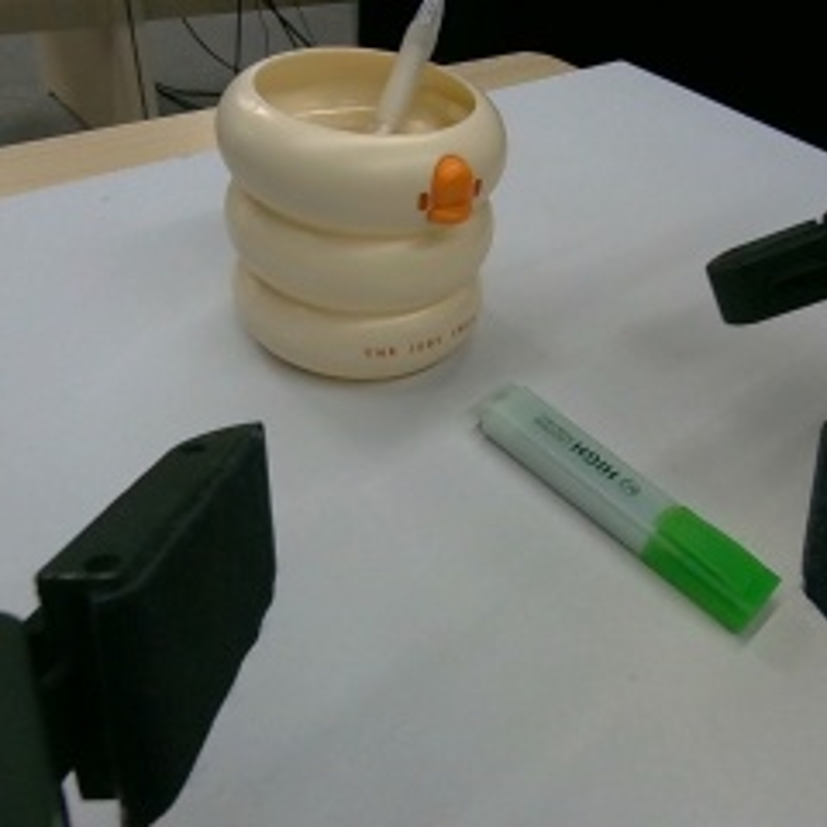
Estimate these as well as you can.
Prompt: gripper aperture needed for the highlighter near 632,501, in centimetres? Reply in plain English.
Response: Side to side, the width of the highlighter near 632,501 is about 2.4 cm.

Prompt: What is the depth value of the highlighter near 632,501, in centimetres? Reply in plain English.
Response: Along the camera's viewing axis, the highlighter near 632,501 is 25.4 cm out.

